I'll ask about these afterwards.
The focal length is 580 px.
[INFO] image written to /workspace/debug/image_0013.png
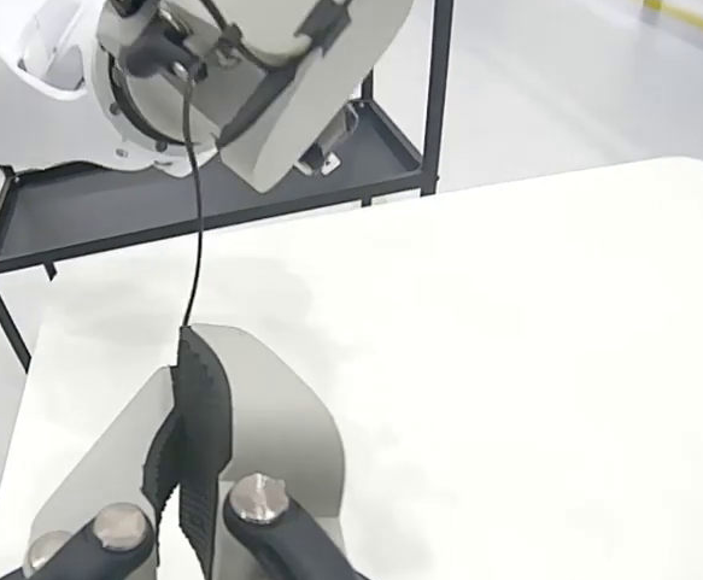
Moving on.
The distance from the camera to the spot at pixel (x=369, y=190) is 0.864 metres.
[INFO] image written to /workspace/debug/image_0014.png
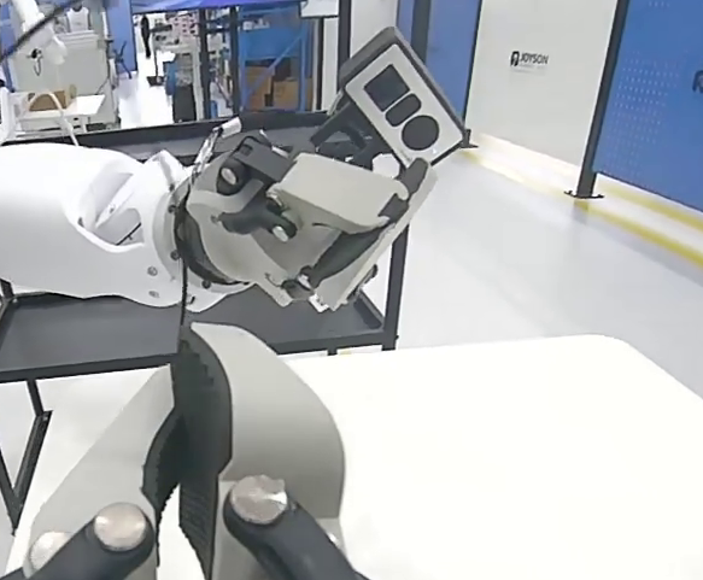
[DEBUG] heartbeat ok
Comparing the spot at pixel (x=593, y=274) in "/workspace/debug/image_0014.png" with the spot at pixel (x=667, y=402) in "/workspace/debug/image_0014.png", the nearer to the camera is the spot at pixel (x=667, y=402) in "/workspace/debug/image_0014.png".
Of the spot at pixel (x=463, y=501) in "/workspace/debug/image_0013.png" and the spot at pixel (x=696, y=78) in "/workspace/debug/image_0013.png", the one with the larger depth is the spot at pixel (x=696, y=78) in "/workspace/debug/image_0013.png".
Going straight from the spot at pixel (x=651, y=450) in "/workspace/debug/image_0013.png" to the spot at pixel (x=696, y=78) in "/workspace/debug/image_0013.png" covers 1.644 metres.
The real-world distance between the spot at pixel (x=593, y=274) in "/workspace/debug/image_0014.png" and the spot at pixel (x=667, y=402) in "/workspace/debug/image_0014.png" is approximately 1.402 metres.
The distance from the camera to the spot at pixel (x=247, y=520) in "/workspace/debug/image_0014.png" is 0.081 metres.
